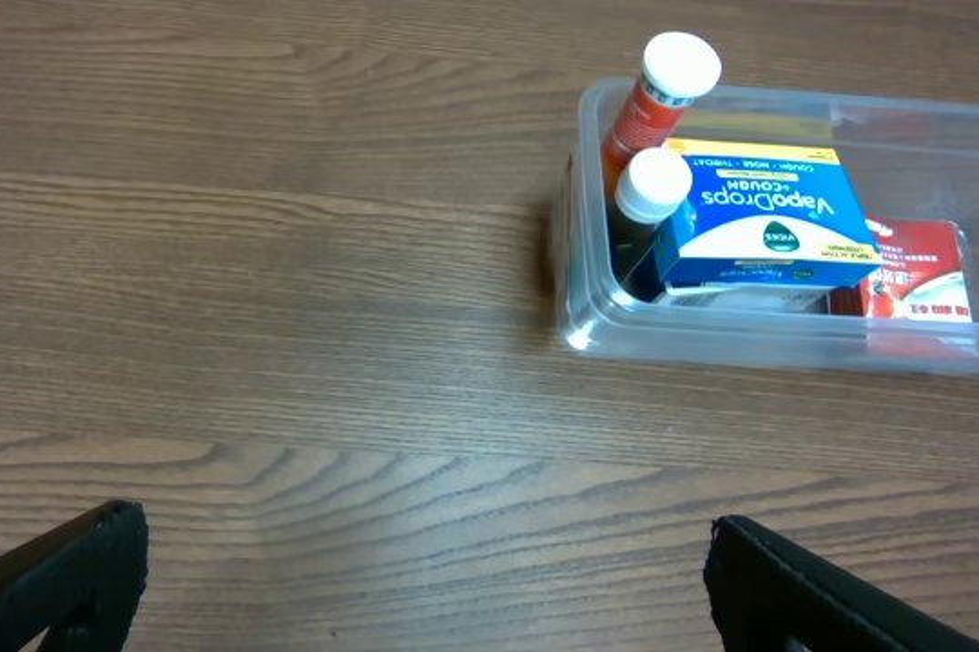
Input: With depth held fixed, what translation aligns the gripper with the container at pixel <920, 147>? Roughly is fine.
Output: 286 millimeters to the right, 17 millimeters up
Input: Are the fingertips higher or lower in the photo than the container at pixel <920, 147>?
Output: lower
